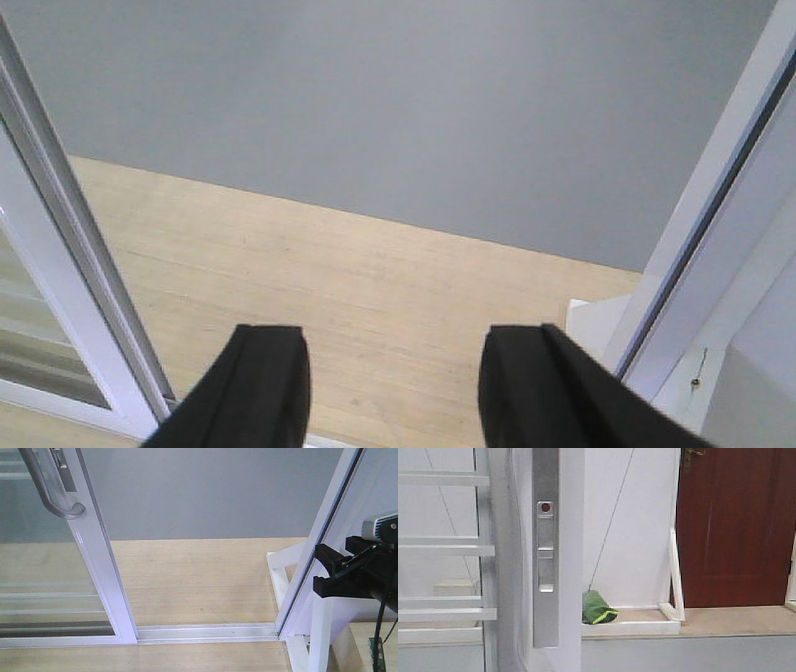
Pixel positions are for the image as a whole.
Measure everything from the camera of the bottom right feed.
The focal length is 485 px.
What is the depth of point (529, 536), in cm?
47.8
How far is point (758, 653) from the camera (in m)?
2.701
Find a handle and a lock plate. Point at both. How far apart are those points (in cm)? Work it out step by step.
Handle: at (505, 547), depth ≈ 46.9 cm
Lock plate: at (545, 539), depth ≈ 48.5 cm
Difference in the image plane ≈ 3.8 cm
Depth difference = 48.5 − 46.9 = 1.6 cm
Distance = √(difference in the image plane² + depth difference²) = √(3.8² + 1.6²) = 4.1 cm
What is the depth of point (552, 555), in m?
0.492
